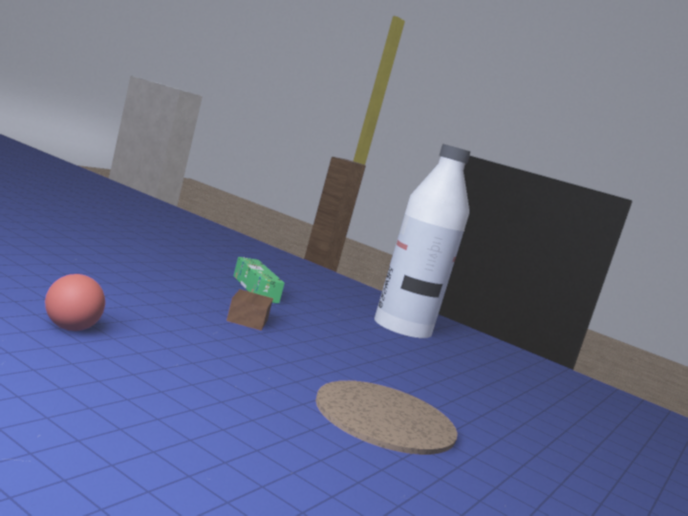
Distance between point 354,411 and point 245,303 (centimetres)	16.9
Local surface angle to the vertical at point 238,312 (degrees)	0
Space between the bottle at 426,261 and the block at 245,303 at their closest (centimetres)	14.2
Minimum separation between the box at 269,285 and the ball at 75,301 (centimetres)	20.7
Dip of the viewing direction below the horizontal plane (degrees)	10
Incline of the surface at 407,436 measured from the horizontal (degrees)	0
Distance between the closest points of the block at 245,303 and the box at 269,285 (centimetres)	5.4
